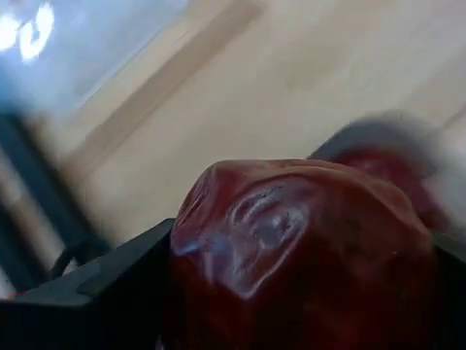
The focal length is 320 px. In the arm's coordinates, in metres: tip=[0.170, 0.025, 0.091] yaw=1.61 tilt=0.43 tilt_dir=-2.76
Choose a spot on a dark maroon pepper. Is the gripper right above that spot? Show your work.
Dark maroon pepper: pixel (300, 254)
Going straight down, the gripper lands at: (288, 233)
Offset right in the image ≈ 0.005 m
Offset up in the image ≈ 0.000 m
Image right, in the arm's axes = (cos(yaw), sin(yaw)) = (cos(1.61), sin(1.61)) = (-0.039, 0.999)
Image up, in the arm's axes = (-sin(yaw), cos(yaw)) = (-0.999, -0.039)
Move = offset right · image right + offset up · image up = 0.005 · (-0.039, 0.999) + 0.000 · (-0.999, -0.039) = (0.000, 0.005) m
Target = tip + move = (0.170, 0.025) + (0.000, 0.005) = (0.170, 0.030) m
Length of the move = √(0.000² + 0.005²) = 0.005 m
Lined up (within 0.02 m)? 0.005 < 0.02, so yes
